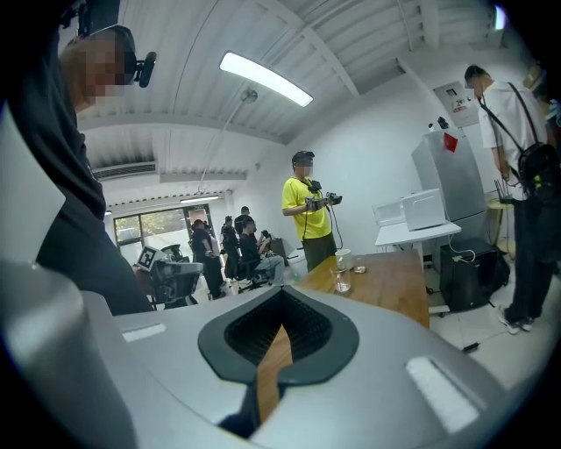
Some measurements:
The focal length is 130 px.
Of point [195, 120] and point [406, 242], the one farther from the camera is point [195, 120].
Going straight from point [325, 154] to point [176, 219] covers five hundred four centimetres.
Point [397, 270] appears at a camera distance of forty-six centimetres.
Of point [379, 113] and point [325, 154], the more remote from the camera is point [325, 154].
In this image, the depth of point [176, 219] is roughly four hundred one centimetres.
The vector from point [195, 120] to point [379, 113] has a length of two hundred sixty-five centimetres.
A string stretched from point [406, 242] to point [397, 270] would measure forty centimetres.
